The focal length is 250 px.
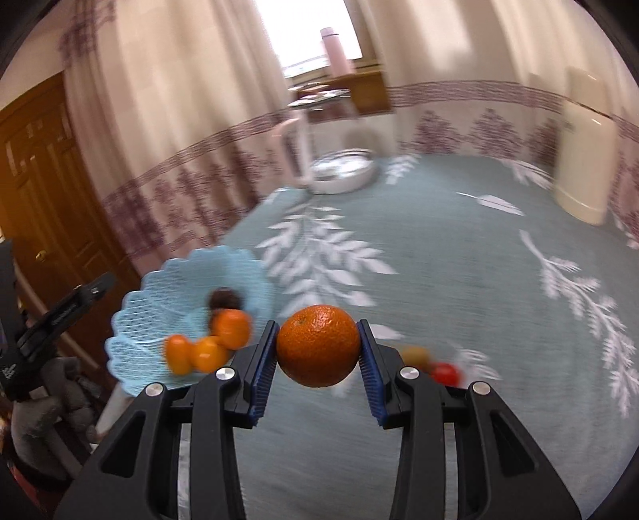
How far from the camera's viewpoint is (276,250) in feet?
1.176

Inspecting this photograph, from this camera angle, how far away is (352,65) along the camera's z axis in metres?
0.497

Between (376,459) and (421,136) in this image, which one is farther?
(421,136)

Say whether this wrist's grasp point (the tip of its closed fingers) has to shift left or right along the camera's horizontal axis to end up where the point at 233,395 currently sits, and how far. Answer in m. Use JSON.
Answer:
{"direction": "left", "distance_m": 0.028}

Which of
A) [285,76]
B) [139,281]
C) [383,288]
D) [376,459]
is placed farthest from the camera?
[139,281]

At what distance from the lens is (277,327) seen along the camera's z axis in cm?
11.2

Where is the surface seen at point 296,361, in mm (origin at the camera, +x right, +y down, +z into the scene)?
(-8, 40, 96)

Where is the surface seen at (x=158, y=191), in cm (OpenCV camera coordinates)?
(-80.7, -36.7, 102.1)

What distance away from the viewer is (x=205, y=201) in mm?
816

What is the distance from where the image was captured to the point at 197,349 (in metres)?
0.210

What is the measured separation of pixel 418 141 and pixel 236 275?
490mm

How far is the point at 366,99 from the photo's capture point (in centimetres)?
52.3

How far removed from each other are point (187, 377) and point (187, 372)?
0.49 inches

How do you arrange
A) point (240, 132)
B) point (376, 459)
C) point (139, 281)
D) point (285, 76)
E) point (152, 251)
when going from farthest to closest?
1. point (139, 281)
2. point (152, 251)
3. point (240, 132)
4. point (285, 76)
5. point (376, 459)

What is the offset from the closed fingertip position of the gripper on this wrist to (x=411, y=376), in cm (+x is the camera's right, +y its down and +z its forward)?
(3.0, 0.1, -5.8)

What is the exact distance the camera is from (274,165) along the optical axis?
67.8cm

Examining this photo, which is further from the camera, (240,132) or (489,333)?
(240,132)

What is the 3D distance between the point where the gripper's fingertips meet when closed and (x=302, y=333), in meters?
0.032

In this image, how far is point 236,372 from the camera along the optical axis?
0.242ft

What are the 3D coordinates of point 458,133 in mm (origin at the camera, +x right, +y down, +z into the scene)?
(338, -313, 459)

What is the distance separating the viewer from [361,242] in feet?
1.056

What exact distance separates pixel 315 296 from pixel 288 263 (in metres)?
0.076

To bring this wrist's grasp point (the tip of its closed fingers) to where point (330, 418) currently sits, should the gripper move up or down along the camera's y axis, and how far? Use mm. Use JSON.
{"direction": "down", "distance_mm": 86}

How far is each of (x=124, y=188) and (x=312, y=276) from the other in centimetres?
140.7

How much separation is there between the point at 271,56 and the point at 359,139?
0.354 metres

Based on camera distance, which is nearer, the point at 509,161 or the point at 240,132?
the point at 509,161

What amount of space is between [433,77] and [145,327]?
0.717 metres
